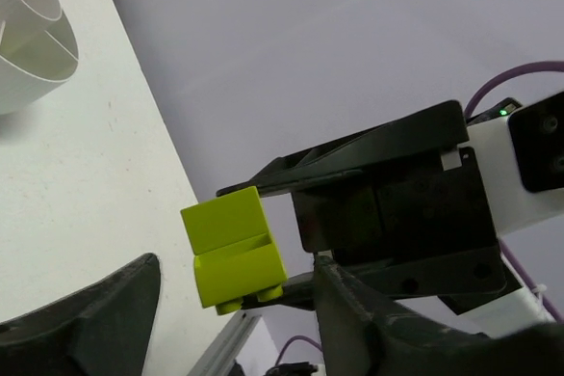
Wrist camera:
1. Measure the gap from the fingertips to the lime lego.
7 millimetres
